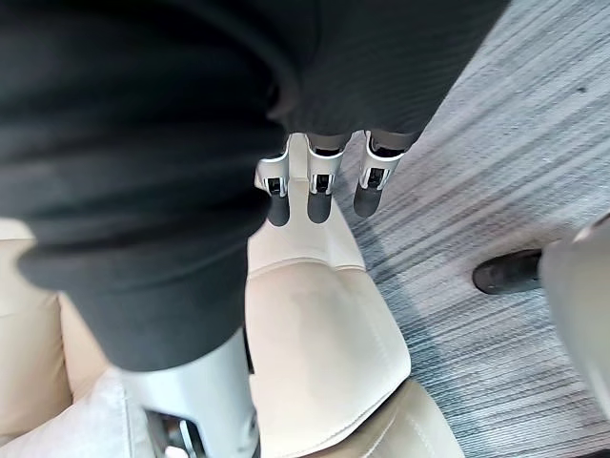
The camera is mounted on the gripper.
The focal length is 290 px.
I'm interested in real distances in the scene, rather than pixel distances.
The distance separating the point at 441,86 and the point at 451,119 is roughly 575 millimetres.
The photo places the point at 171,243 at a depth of 51 millimetres.
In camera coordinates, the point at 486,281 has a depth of 491 millimetres.
